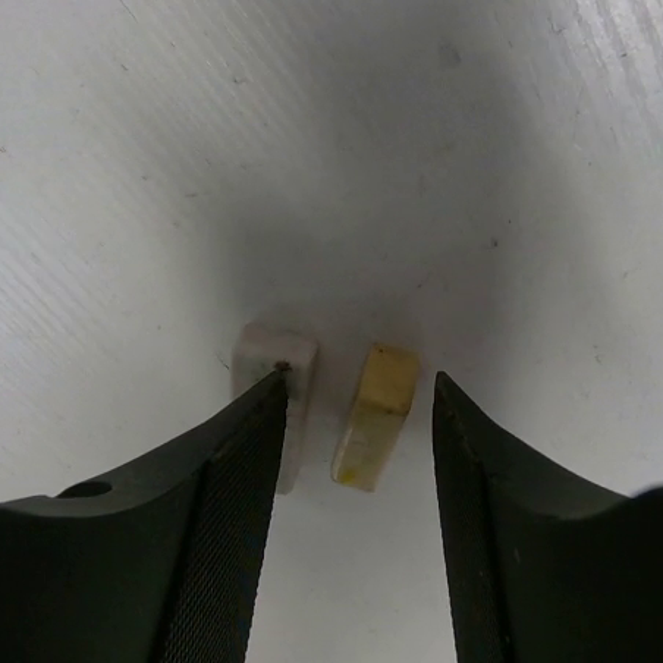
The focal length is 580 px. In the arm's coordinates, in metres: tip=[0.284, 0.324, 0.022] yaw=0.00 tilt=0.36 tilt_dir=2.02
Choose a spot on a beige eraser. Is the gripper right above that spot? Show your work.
Beige eraser: at (379, 415)
Spot straight below the gripper: (357, 383)
Offset right in the picture ≈ 0.008 m
Offset up in the picture ≈ 0.002 m
Picture right, in the arm's axes = (cos(yaw), sin(yaw)) = (cos(0.00), sin(0.00)) = (1.000, 0.000)
Picture up, in the arm's axes = (-sin(yaw), cos(yaw)) = (0.000, 1.000)
Move = offset right * picture right + offset up * picture up = 0.008 * (1.000, 0.000) + 0.002 * (0.000, 1.000) = (0.008, 0.002) m
New position = tip + move = (0.284, 0.324) + (0.008, 0.002) = (0.292, 0.326) m
Distance to move = sqrt(0.008^2 + 0.002^2) = 0.008 m
Lined up (within 0.02 m)? 0.008 < 0.02, so yes
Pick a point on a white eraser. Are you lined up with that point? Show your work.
White eraser: at (272, 352)
Spot straight below the gripper: (357, 383)
Offset right in the picture ≈ -0.021 m
Offset up in the picture ≈ 0.008 m
Picture right, in the arm's axes = (cos(yaw), sin(yaw)) = (cos(0.00), sin(0.00)) = (1.000, 0.000)
Picture up, in the arm's axes = (-sin(yaw), cos(yaw)) = (0.000, 1.000)
Move = offset right * picture right + offset up * picture up = -0.021 * (1.000, 0.000) + 0.008 * (0.000, 1.000) = (-0.021, 0.008) m
New position = tip + move = (0.284, 0.324) + (-0.021, 0.008) = (0.263, 0.332) m
Distance to move = sqrt((-0.021)^2 + 0.008^2) = 0.022 m
Lined up (within 0.02 m)? 0.022 >= 0.02, so no
